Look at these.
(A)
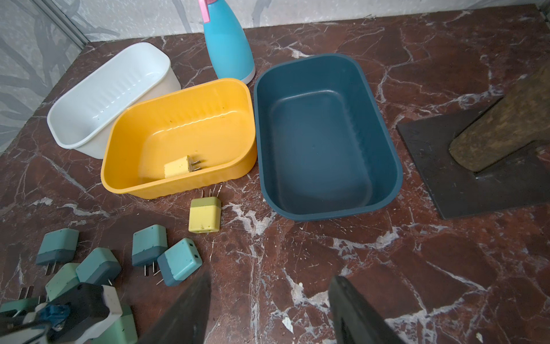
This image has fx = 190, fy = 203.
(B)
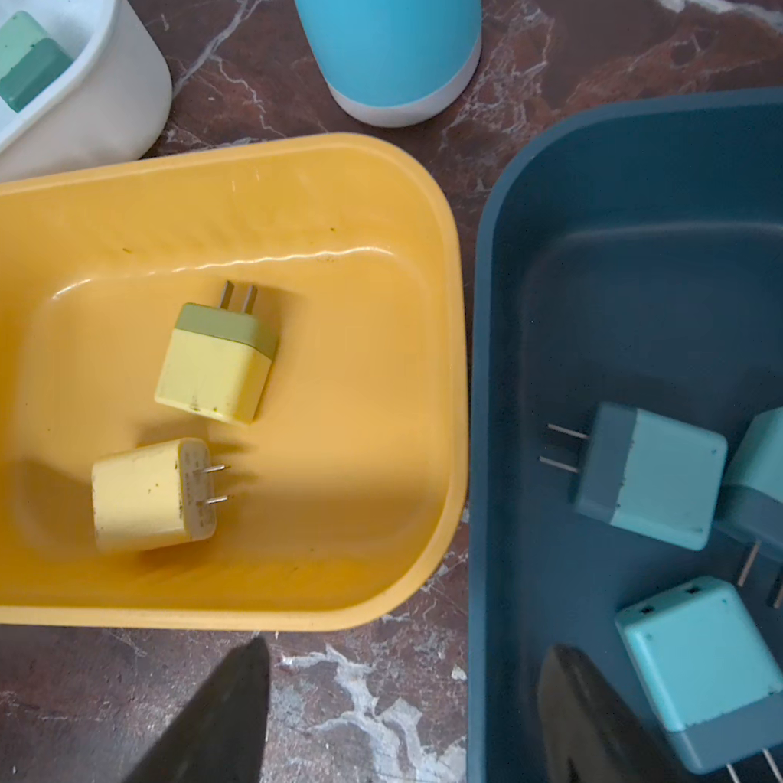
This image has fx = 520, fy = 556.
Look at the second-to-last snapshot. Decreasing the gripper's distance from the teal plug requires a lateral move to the left.
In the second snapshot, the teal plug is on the right.
